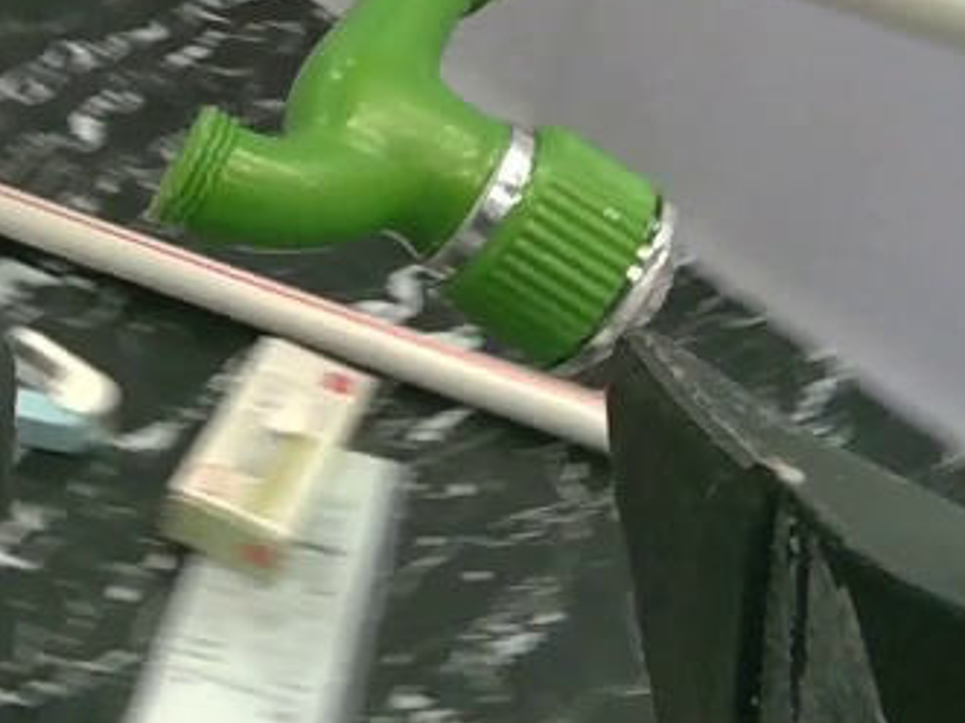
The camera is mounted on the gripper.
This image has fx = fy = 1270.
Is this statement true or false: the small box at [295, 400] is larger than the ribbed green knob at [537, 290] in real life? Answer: True.
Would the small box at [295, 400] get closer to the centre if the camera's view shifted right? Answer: No.
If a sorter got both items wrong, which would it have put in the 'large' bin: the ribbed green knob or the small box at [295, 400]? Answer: The ribbed green knob.
